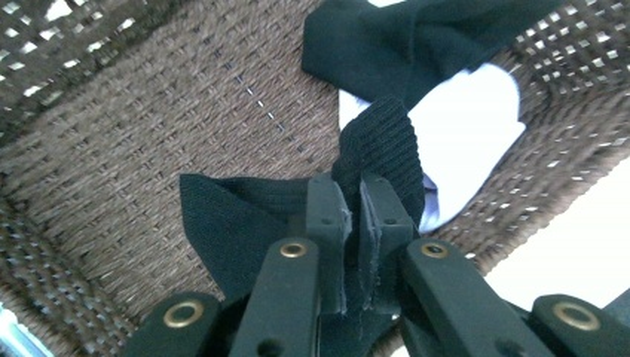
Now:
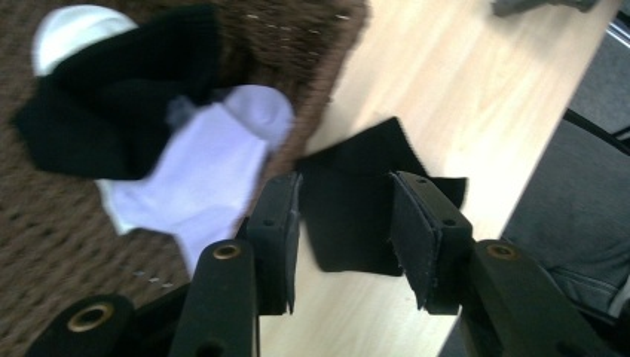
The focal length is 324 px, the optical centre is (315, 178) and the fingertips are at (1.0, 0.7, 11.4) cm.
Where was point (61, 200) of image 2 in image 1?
[298, 102]
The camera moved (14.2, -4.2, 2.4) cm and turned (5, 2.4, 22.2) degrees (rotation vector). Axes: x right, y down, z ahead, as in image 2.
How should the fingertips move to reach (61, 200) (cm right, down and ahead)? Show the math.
Match in image 1: (298, 102)
Lens distortion: small
Without the rotation = (298, 102) rotated by (-5, -2.4, -22.2) degrees = (263, 145)
Shift in x = 263 - 61 = 202 px
Pixels from centre = 263 - 315 = -52 px
Depth = (focal length · move right - pixels from centre · move ahead) / shift = (324 · 14.2 - (-52) · 2.4) / 202 = (4600.8 - (-124.8)) / 202 = 4725.6 / 202 = 23.4 cm
Right of the camera ≈ -18.6 cm
Down from the camera ≈ 1.6 cm
Offset = (right, down, depth) - fingertips = (-18.6, 1.6, 23.4) - (1.0, 0.7, 11.4) = (-19.6, 0.9, 12.0) cm
Would the fingertips close on that exact spot? no
